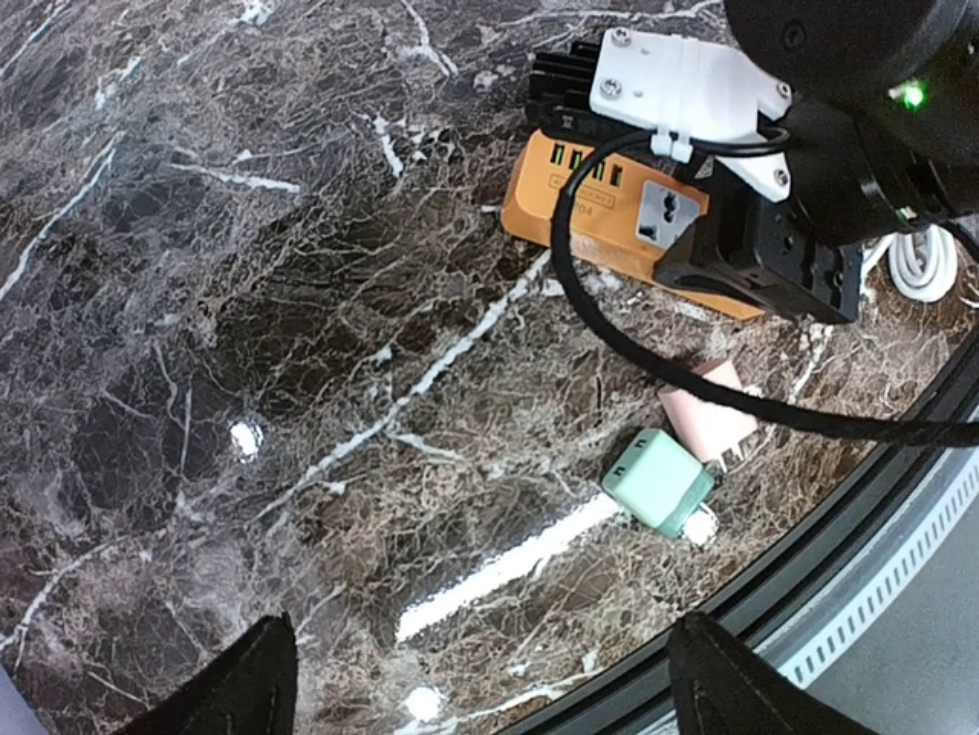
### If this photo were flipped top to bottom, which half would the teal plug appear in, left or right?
right

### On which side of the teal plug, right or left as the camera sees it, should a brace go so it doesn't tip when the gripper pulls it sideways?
left

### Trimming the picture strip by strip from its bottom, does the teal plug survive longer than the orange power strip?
no

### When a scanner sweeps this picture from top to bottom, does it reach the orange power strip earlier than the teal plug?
yes

